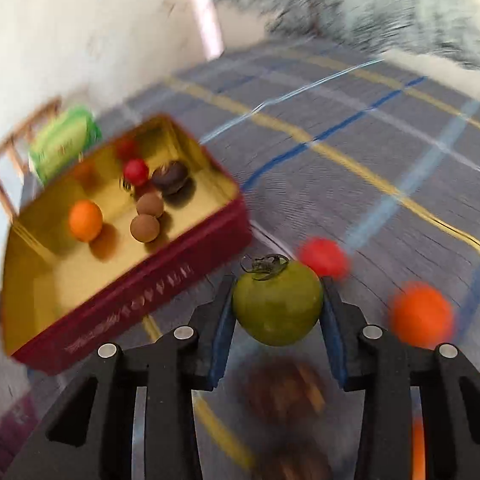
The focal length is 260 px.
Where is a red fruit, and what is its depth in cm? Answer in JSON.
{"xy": [322, 254], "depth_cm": 15.7}
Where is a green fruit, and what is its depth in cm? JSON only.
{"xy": [277, 298], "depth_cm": 10.0}
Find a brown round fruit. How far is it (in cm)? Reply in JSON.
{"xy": [145, 227], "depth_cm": 19.6}
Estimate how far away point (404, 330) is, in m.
0.126
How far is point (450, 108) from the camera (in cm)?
30.1
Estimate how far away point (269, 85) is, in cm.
36.9
